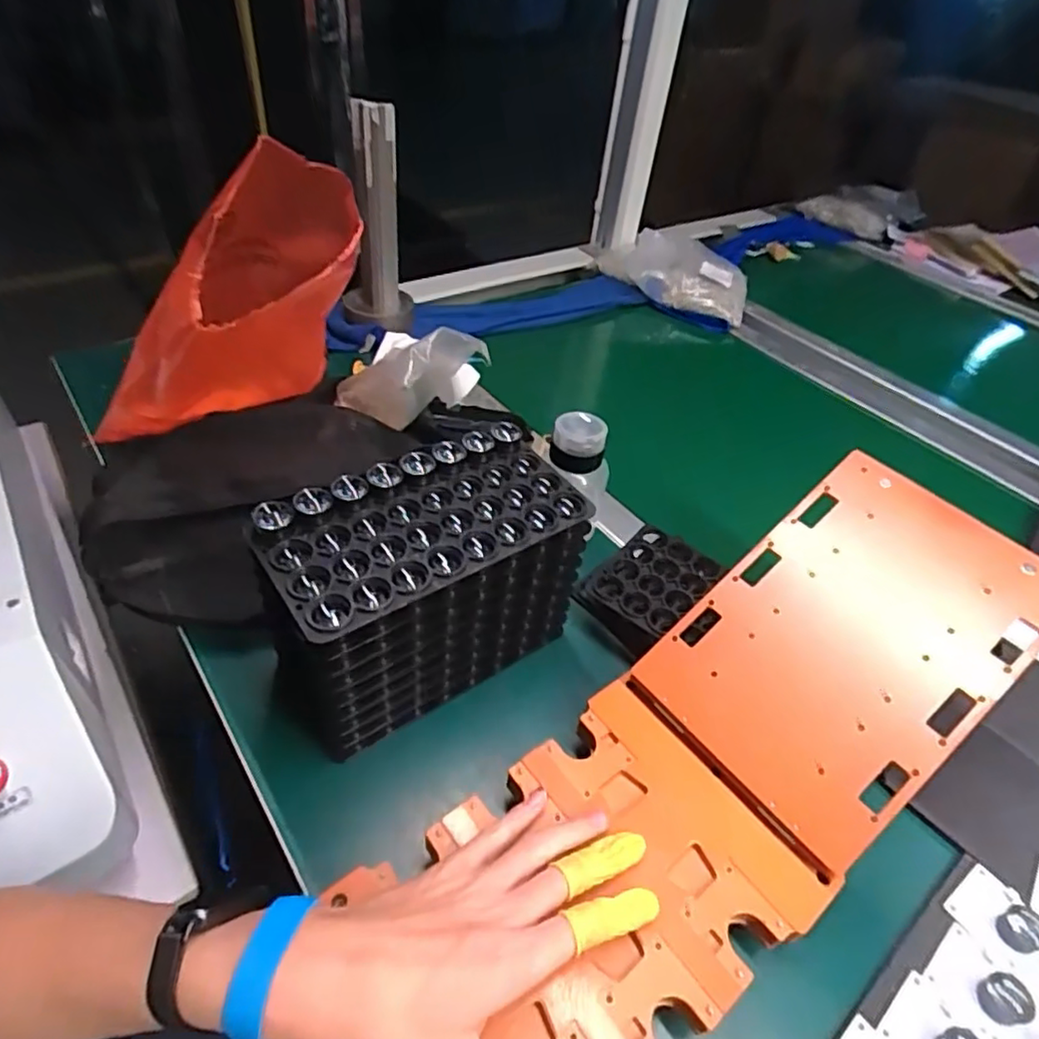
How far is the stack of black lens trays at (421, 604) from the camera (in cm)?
42.8
